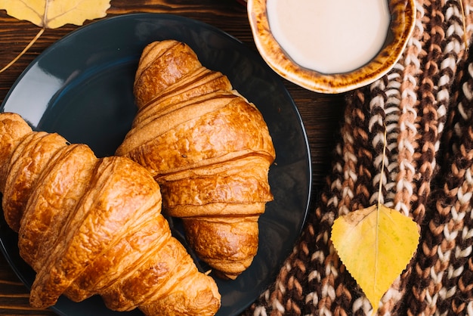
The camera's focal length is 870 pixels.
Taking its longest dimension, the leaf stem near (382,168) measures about 5.4 centimeters.
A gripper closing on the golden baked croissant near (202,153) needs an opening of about 8.0 centimeters.
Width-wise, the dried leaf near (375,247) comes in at 5.3 centimeters.
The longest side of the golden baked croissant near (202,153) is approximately 15.6 centimeters.
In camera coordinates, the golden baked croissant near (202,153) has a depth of 55.1 centimeters.
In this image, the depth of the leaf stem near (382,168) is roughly 57.9 centimeters.
